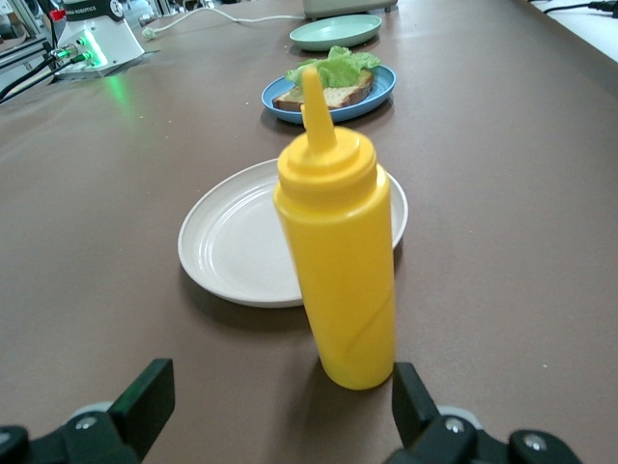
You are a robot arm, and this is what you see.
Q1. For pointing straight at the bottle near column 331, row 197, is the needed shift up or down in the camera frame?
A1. up

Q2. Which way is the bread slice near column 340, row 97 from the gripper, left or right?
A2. right

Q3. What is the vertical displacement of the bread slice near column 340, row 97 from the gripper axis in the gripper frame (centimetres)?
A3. up: 20.5

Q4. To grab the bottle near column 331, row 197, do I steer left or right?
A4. right

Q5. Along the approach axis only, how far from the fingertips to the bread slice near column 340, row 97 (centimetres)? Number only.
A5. 37.4

